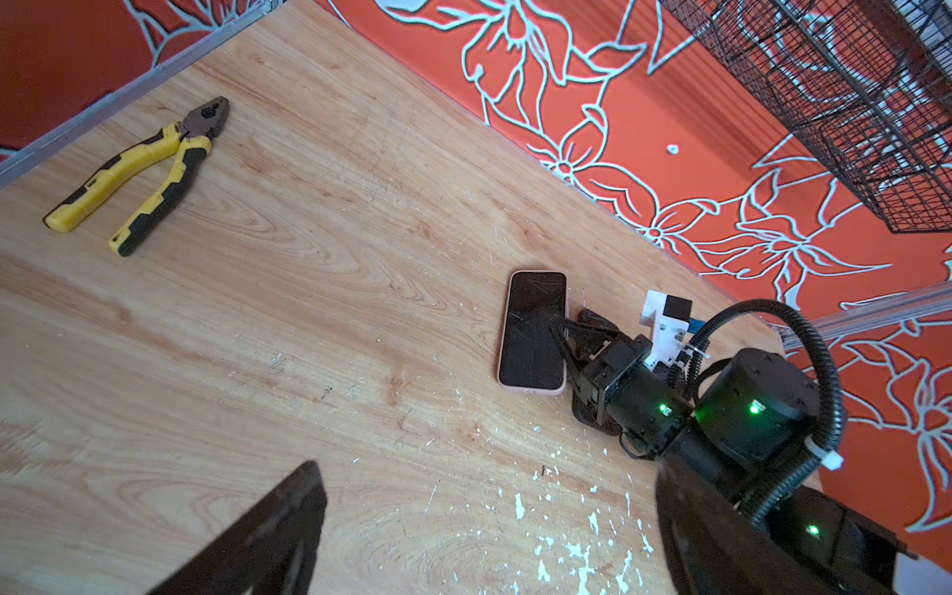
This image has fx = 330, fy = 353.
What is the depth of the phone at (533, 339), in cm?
41.2
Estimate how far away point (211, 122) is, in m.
0.324
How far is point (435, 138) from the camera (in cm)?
48.9
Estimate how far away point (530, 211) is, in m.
0.521
